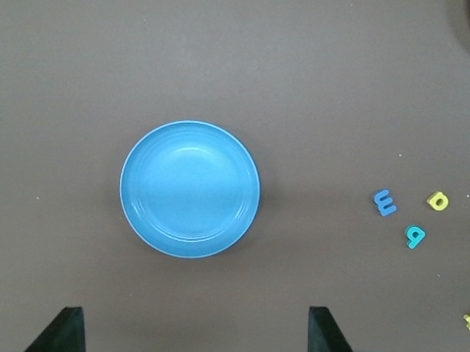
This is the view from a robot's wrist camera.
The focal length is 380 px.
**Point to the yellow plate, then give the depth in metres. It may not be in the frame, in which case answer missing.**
missing

**At which pixel can you see the blue plate, and how far away, in metres? It may not be in the frame, in which case answer missing.**
<190, 190>, 0.56 m

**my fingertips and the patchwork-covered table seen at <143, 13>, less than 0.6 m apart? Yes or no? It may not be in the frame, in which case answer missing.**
missing

